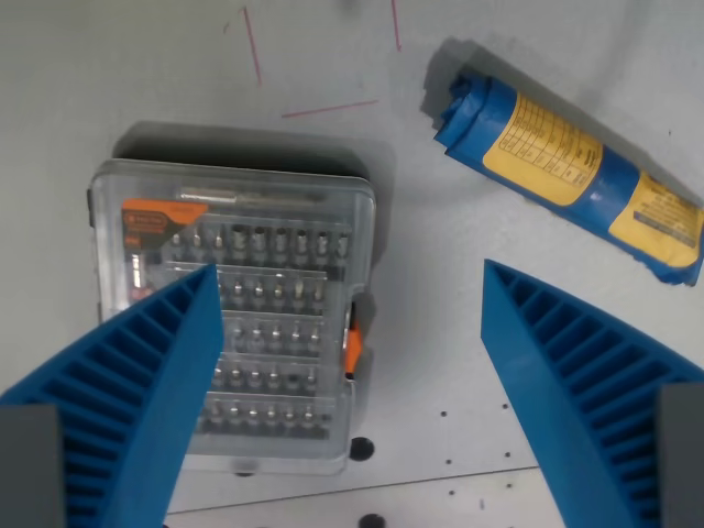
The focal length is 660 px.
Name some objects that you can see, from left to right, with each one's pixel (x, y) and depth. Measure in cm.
- clear plastic bit case: [290, 252]; 32.7 cm
- blue cylindrical package: [490, 127]; 29.0 cm

